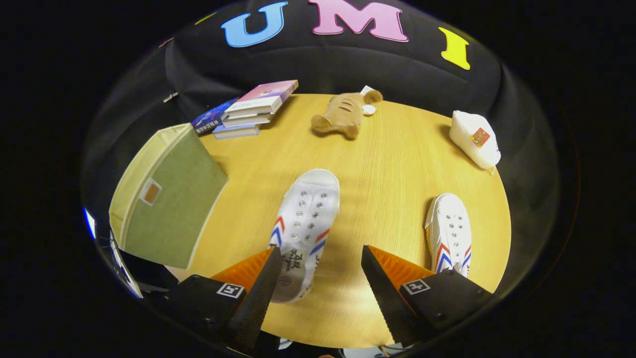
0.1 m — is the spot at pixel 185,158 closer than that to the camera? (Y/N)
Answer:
N
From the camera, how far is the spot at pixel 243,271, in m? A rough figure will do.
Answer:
about 0.09 m
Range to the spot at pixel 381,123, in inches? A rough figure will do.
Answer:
about 17 in
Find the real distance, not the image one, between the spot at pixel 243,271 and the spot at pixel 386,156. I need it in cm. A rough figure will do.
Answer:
about 35 cm
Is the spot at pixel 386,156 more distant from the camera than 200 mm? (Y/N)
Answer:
Y
